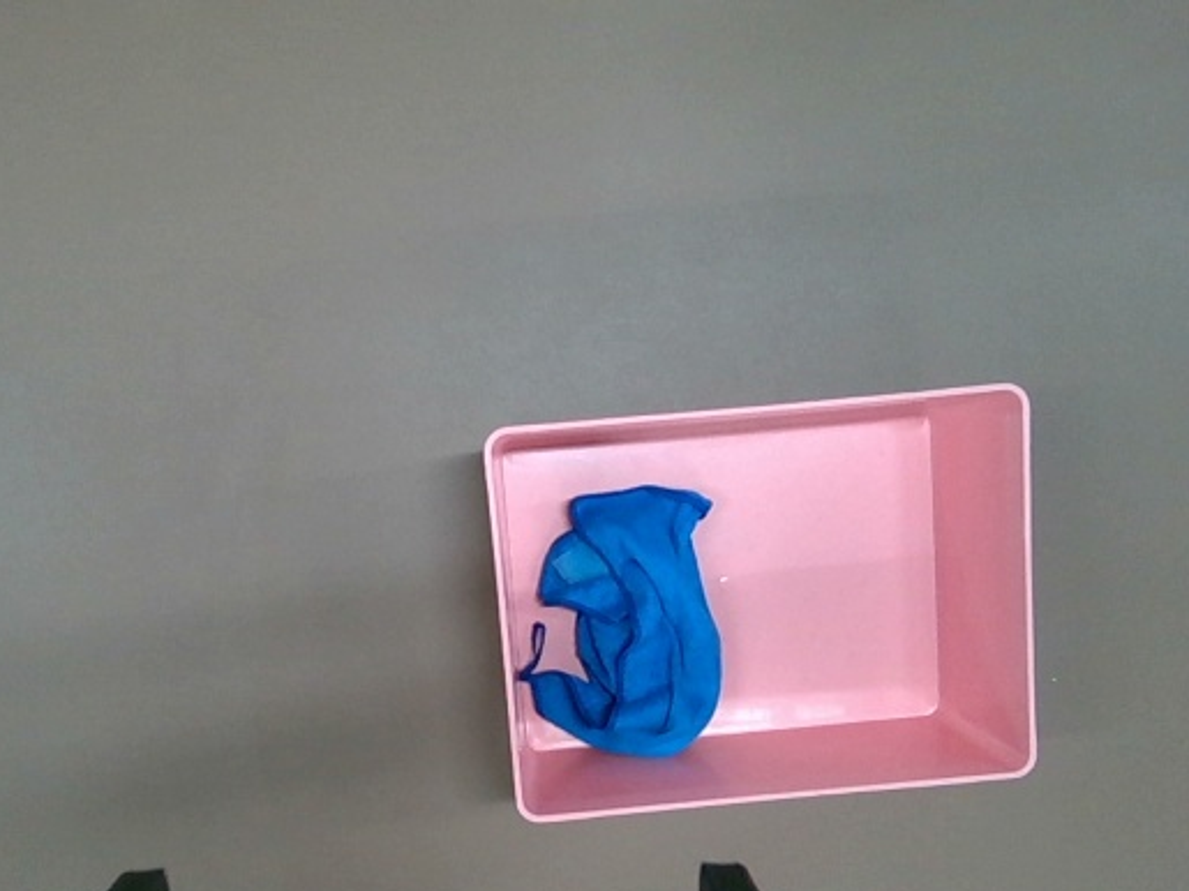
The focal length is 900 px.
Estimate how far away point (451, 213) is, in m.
0.60
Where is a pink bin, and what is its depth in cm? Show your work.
Position in the image: (862, 543)
Edge pixels: (502, 626), (1031, 579)
Size in the image = sqrt((1031 - 502)**2 + (626 - 579)**2) = 531 px
Physical size ~ 33.7 cm
Distance from the camera = focal length * physical size / size in the image = 900 * 33.7 / 531 = 57.1 cm
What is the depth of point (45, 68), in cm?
59.2
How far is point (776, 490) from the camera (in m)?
0.63
